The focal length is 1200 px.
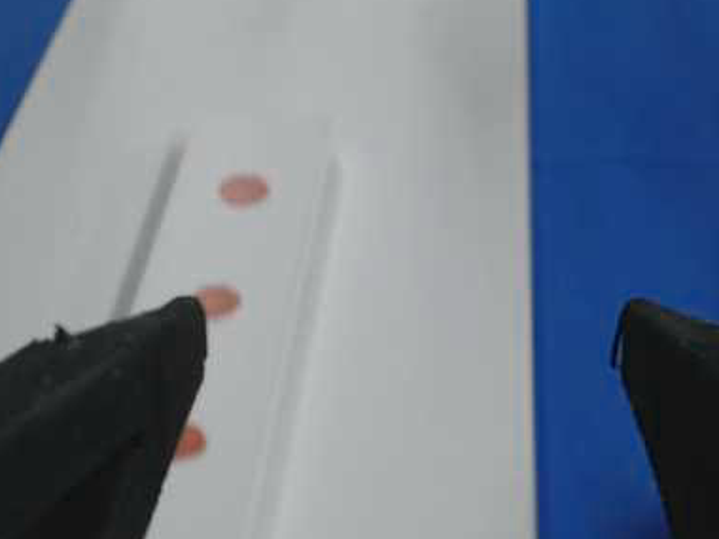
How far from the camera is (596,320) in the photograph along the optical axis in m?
0.444

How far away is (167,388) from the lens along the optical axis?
0.152m

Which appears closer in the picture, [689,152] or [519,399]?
[519,399]

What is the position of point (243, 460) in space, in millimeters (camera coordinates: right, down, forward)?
(-36, 59, 372)

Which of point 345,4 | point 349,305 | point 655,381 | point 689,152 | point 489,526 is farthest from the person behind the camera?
point 345,4

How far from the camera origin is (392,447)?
15.60 inches

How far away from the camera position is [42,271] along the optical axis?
464mm

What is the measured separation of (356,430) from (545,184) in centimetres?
15.4

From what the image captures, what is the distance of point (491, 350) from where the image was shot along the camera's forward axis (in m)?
0.426

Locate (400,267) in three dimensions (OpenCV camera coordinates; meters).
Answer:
(0.015, -0.001, 0.458)

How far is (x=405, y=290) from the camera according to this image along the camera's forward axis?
17.69 inches

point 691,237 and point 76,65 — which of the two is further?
point 76,65

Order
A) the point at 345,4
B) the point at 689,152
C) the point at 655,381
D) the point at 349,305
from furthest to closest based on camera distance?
the point at 345,4 → the point at 689,152 → the point at 349,305 → the point at 655,381

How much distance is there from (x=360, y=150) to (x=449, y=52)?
84 mm

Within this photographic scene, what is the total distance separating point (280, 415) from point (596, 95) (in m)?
0.235

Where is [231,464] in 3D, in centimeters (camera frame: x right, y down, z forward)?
(-3.9, 6.0, 37.1)

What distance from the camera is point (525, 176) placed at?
0.496m

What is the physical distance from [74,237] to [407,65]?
175mm

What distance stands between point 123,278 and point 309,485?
12.2cm

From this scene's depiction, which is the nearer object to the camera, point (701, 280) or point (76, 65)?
point (701, 280)

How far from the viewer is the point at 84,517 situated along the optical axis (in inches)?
5.43

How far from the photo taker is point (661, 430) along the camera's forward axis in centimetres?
14.6

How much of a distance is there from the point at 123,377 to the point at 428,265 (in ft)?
1.077
